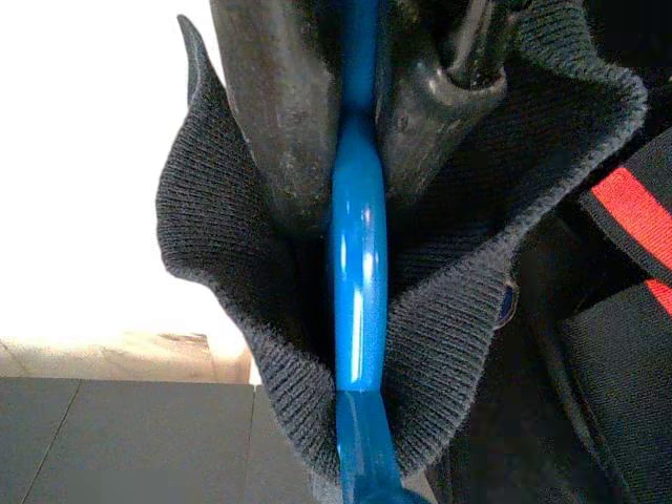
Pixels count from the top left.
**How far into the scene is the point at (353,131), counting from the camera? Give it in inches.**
~2.5 inches

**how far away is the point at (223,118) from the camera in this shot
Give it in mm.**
~81 millimeters

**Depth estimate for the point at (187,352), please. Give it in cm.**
~94.6 centimeters

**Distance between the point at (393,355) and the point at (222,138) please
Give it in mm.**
~53 millimeters

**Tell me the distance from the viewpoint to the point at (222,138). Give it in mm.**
~81 millimeters

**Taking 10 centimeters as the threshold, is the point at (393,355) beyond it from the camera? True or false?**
False

